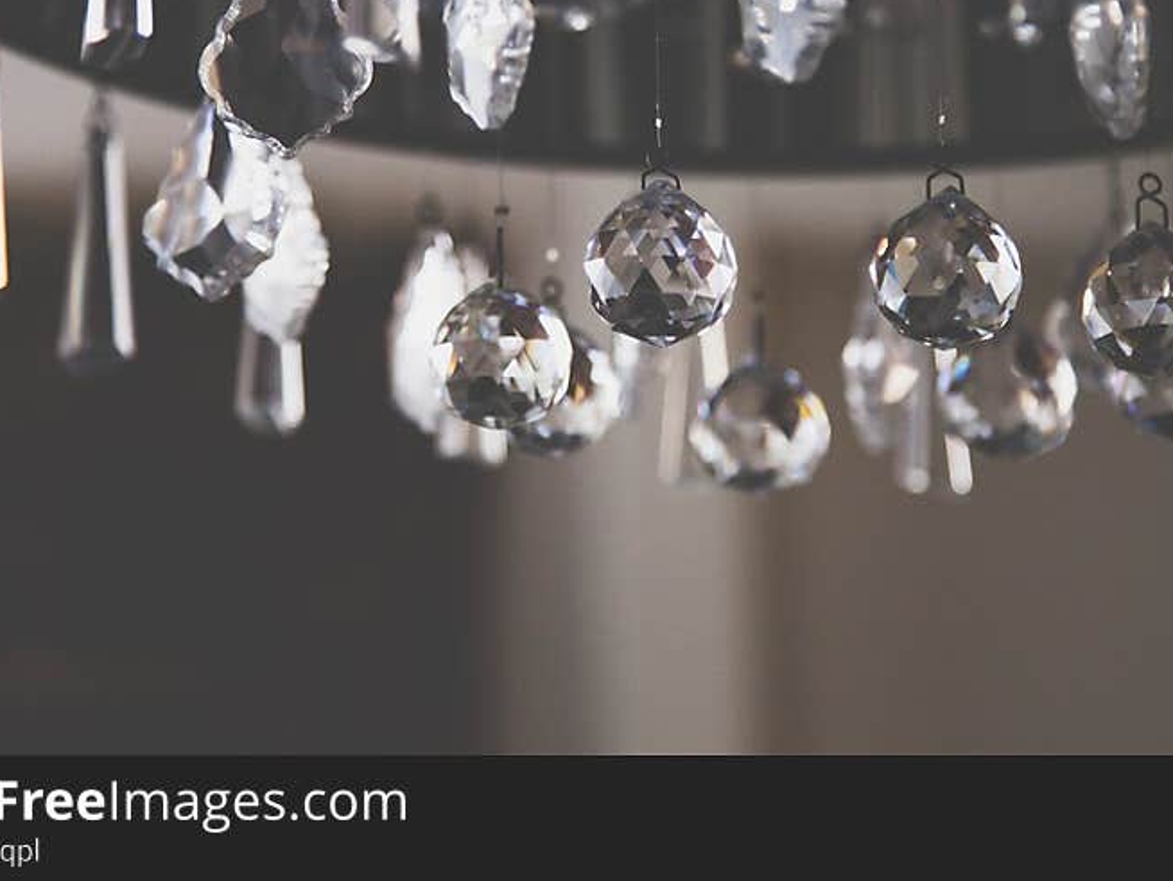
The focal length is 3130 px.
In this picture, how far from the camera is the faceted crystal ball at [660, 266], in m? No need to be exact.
It's 0.61 meters away.
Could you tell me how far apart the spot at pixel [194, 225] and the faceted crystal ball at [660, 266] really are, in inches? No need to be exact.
~4 inches
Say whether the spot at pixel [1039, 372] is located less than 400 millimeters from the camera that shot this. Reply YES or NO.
NO.
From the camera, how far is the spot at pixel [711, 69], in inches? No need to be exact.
The camera is 33 inches from the spot at pixel [711, 69].
